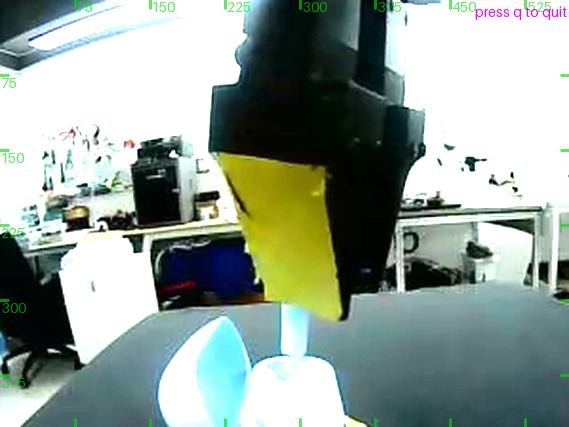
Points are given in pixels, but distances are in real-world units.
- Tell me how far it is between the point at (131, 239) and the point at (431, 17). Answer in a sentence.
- The vector from the point at (131, 239) to the point at (431, 17) has a length of 2.90 metres.
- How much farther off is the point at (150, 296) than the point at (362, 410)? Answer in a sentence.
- The depth gap between the point at (362, 410) and the farther point at (150, 296) is 2.03 metres.
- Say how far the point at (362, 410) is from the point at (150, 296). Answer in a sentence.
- From the point at (362, 410) to the point at (150, 296) it is 2.24 metres.
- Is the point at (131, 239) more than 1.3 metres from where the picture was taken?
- Yes
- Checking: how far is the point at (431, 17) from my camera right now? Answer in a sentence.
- The estimated depth of the point at (431, 17) from the camera is 2.90 metres.
